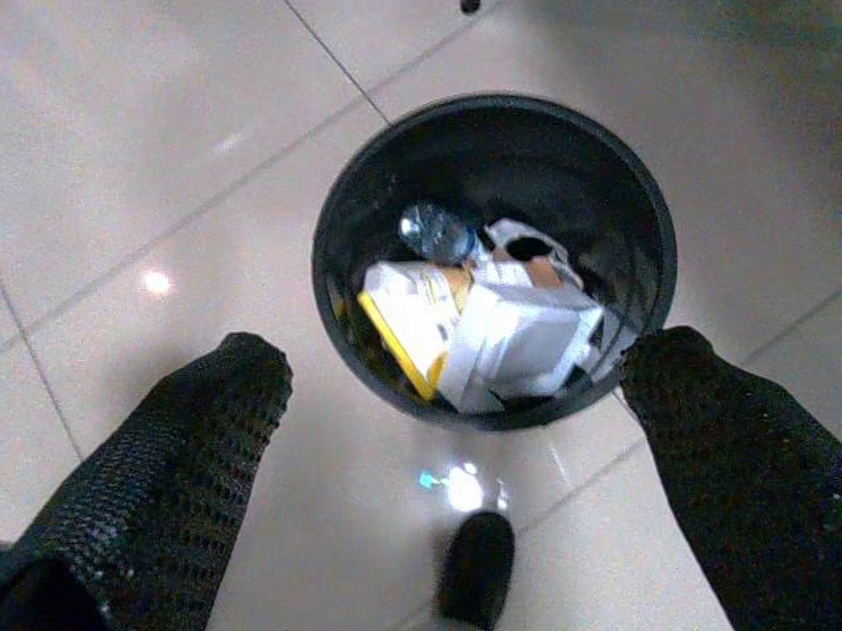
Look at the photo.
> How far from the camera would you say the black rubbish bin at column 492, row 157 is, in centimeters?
47.1 cm
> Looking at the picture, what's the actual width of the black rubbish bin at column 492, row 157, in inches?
10.0 in
